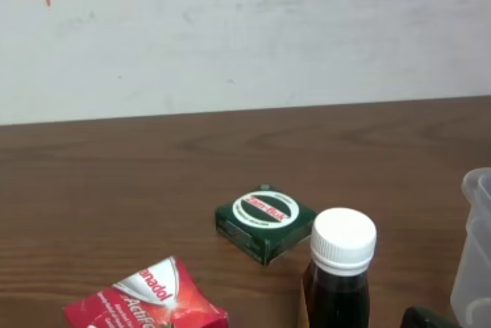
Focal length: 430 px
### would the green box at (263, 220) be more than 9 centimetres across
No

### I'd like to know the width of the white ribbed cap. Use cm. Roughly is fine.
3

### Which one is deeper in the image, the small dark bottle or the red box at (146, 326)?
red box

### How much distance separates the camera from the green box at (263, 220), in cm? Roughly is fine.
36

